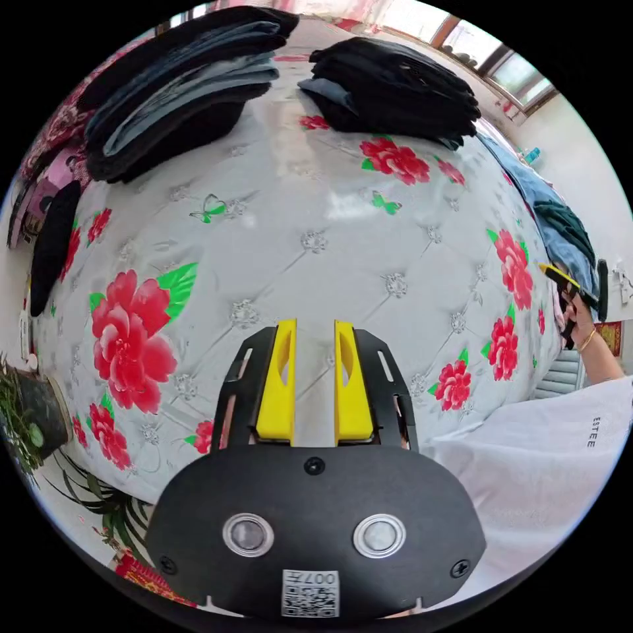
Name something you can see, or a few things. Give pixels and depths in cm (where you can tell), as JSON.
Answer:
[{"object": "mattress", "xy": [330, 218], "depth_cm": 24.9}, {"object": "potted plant", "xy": [32, 409]}]

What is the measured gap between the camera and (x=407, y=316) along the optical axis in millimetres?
252

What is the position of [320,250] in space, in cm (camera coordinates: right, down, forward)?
(0.4, -9.7, 24.3)

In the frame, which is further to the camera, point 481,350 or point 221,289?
point 481,350

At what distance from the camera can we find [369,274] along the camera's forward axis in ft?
0.819

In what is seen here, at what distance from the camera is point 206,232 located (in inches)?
8.80

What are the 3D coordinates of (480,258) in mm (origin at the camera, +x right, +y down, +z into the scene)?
(339, -129, 285)

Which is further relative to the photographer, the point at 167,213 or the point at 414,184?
the point at 414,184

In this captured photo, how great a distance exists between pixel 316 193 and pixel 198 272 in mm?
212

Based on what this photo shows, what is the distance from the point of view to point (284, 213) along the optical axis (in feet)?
0.791

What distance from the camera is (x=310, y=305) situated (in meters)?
0.235

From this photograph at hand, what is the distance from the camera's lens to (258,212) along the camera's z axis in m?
0.236

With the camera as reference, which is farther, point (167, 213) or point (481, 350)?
point (481, 350)

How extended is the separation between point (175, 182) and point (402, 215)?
1.367 ft

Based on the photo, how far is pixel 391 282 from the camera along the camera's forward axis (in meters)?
0.253

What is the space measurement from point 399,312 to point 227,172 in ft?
1.201

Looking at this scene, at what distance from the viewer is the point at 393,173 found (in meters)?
0.276

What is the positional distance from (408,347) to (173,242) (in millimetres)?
385
